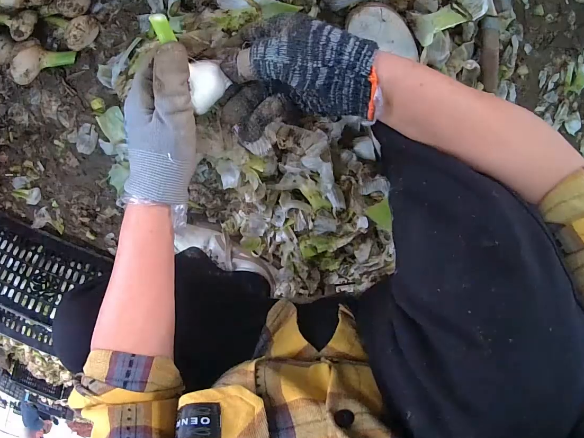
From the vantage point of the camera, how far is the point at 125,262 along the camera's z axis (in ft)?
0.76

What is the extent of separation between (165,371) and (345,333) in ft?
0.59

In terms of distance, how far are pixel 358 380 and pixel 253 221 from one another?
35.3 centimetres

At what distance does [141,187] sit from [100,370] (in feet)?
0.52

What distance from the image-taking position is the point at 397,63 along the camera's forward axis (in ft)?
0.63

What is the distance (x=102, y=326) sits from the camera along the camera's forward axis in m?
0.24

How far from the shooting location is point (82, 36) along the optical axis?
308mm

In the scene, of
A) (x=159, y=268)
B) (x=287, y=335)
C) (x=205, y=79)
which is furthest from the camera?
(x=287, y=335)

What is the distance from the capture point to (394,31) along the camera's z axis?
1.089 feet

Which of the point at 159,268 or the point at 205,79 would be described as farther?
the point at 159,268

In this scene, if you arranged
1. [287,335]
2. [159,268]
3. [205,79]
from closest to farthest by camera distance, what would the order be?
[205,79] → [159,268] → [287,335]

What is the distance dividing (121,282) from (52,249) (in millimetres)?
573

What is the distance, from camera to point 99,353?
0.23 metres

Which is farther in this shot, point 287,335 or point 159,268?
point 287,335

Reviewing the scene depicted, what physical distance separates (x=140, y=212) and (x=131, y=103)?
8.4cm

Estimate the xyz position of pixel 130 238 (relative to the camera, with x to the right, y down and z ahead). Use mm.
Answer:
(-124, 16, 231)

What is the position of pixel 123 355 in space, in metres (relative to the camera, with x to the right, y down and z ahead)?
(-0.134, 0.115, 0.225)

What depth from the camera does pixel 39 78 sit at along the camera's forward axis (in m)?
0.38

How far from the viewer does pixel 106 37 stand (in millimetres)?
350

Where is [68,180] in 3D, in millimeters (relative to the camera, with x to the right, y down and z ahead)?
(-439, -76, 535)

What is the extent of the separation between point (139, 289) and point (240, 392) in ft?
0.37

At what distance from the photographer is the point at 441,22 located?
311 millimetres
